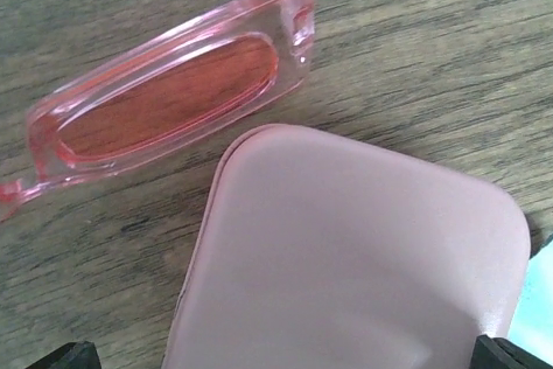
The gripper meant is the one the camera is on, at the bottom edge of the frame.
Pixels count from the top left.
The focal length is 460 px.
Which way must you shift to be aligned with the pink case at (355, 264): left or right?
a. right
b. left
a
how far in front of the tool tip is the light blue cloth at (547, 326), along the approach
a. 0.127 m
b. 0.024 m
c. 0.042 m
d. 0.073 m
b
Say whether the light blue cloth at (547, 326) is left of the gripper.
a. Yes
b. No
b
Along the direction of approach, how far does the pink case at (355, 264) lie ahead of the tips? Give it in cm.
0.8 cm
